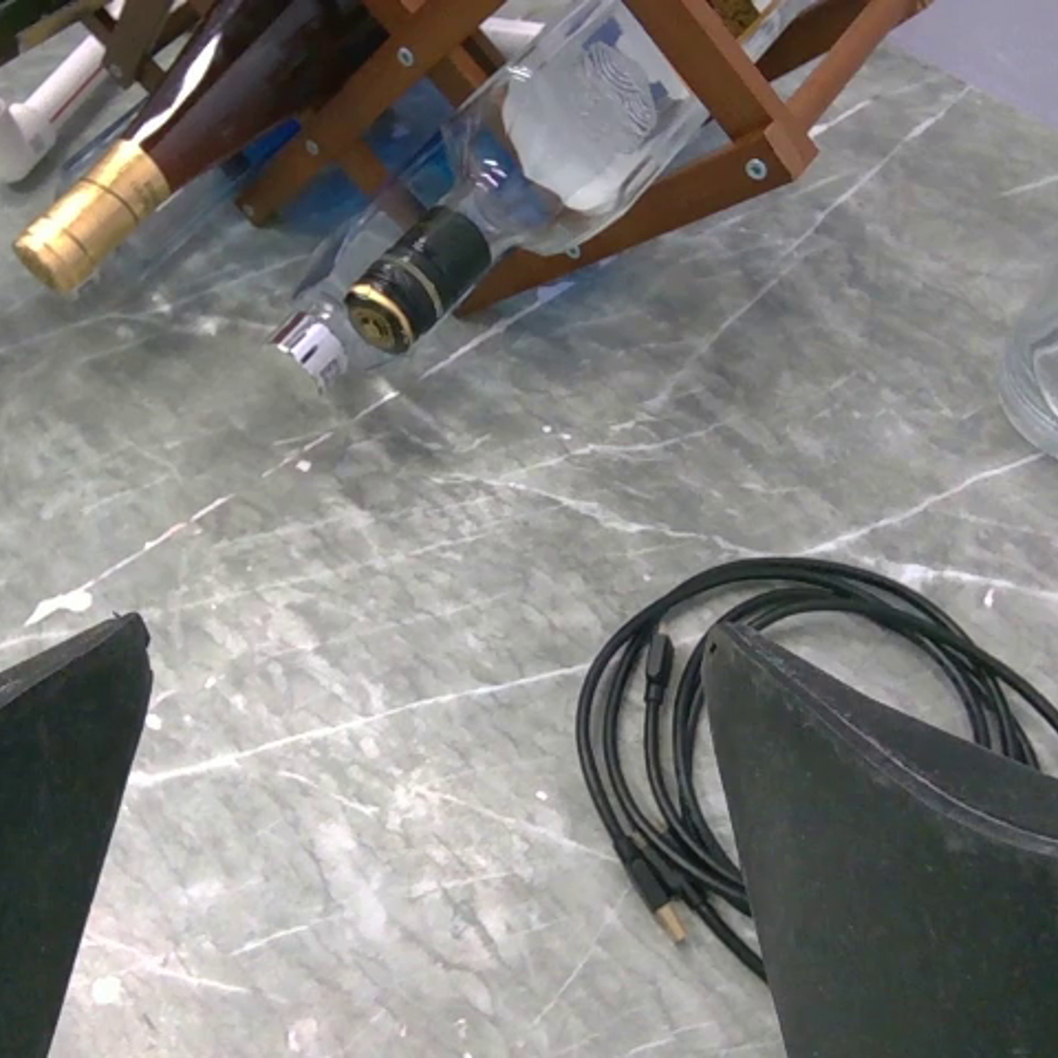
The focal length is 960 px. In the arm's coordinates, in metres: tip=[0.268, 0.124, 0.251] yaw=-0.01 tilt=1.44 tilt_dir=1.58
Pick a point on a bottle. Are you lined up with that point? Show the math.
Bottle: pixel (274, 54)
Spot straight below the gripper: (533, 925)
Offset right in the image ≈ -0.088 m
Offset up in the image ≈ 0.322 m
Image right, in the arm's axes = (cos(yaw), sin(yaw)) = (cos(-0.01), sin(-0.01)) = (1.000, -0.010)
Image up, in the arm's axes = (-sin(yaw), cos(yaw)) = (0.010, 1.000)
Move = offset right × image right + offset up × image up = -0.088 × (1.000, -0.010) + 0.322 × (0.010, 1.000) = (-0.085, 0.323) m
New position = tip + move = (0.268, 0.124) + (-0.085, 0.323) = (0.183, 0.447) m
Distance to move = √((-0.085)² + 0.323²) = 0.334 m
Lined up (within 0.02 m)? 0.334 ≥ 0.02, so no
